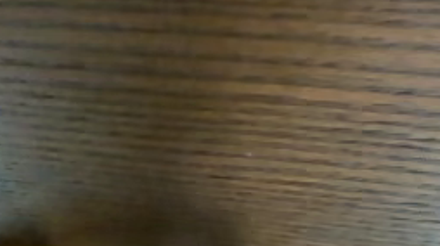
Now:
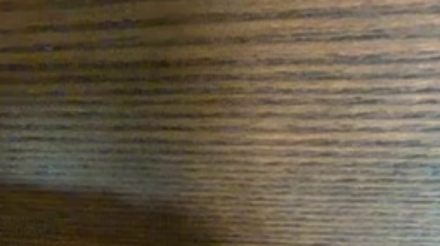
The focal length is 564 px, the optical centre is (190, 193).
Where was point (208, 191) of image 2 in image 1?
out of view
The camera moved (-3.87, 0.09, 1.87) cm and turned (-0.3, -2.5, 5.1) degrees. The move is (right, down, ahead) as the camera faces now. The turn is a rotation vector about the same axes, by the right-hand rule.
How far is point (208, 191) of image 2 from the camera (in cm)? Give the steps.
Same point in image 1: out of view, so can't triangulate
Depth by eye: about 8.8 cm
